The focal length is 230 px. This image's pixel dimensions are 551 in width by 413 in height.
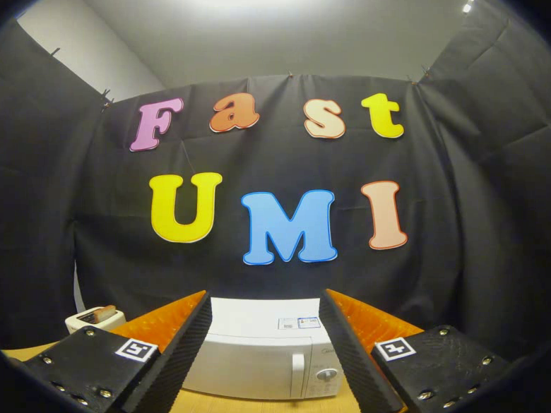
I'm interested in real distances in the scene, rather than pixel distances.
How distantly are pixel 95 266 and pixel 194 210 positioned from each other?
58.9 centimetres

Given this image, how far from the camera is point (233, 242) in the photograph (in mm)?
825

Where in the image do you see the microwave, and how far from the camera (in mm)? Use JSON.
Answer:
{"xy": [263, 356], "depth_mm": 316}

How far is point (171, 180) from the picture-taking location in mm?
895

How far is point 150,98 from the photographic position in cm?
103.4

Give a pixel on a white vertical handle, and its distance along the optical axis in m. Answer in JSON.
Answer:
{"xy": [297, 375], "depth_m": 0.305}

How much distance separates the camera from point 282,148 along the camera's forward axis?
0.914m

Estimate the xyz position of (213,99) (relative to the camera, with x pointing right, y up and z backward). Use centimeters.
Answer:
(-30.9, 62.0, -102.1)

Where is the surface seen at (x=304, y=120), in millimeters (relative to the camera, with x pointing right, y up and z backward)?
(131, 436, -953)

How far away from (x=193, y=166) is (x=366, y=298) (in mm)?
912

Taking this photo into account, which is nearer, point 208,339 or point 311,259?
point 208,339

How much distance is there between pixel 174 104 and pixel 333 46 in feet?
6.136

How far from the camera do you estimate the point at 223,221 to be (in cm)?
84.8

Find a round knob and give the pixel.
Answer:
[328,375]

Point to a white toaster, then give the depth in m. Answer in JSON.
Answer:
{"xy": [95, 320], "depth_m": 0.413}

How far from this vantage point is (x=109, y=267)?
78.8 centimetres

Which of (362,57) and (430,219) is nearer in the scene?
(430,219)

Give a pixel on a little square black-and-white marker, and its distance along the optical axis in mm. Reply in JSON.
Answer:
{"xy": [136, 349], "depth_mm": 63}

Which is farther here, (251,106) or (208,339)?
(251,106)

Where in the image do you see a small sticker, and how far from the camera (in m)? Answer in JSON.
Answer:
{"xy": [301, 323], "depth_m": 0.412}

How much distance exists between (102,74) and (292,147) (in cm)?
212.6

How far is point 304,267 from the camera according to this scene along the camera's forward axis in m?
0.791

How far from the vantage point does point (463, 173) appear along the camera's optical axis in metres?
0.682
